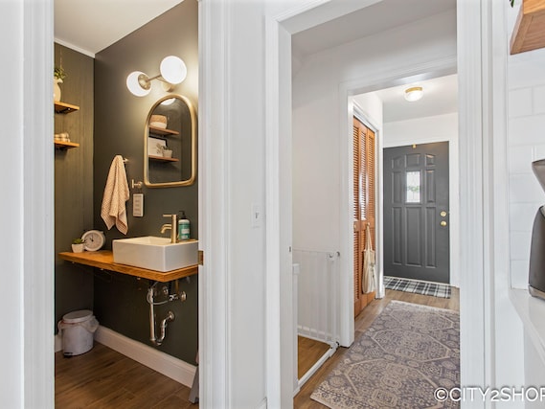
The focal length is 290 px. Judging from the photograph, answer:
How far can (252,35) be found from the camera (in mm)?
1411

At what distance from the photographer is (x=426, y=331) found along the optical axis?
2677mm

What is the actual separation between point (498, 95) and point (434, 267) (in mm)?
3776

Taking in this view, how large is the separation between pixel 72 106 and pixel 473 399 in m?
2.99

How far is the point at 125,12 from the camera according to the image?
204cm

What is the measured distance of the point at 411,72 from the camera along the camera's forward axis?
2.10m

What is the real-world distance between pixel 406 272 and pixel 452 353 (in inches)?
89.1

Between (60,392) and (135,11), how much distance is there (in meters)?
2.60

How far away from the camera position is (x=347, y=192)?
246 cm

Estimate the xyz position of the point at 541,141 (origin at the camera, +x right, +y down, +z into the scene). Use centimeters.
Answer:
(84, -20, 93)

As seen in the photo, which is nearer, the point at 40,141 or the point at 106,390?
the point at 40,141

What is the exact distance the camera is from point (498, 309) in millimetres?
1020

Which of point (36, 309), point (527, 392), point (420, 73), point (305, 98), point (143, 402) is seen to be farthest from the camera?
point (305, 98)

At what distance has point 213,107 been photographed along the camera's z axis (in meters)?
1.25

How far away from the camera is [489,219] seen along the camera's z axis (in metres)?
1.04

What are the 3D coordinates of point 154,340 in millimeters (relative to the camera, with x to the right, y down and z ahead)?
(-812, 933, 1969)

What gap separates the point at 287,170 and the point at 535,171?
1.00 metres

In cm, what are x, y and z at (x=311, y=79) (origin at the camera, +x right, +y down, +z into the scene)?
(35, -112, 262)

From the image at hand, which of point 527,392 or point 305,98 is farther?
point 305,98

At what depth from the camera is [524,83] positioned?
0.95m

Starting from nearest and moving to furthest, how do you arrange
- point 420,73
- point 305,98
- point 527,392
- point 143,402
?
point 527,392 → point 143,402 → point 420,73 → point 305,98

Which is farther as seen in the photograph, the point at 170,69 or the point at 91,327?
the point at 91,327

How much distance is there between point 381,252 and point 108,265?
3.05 metres
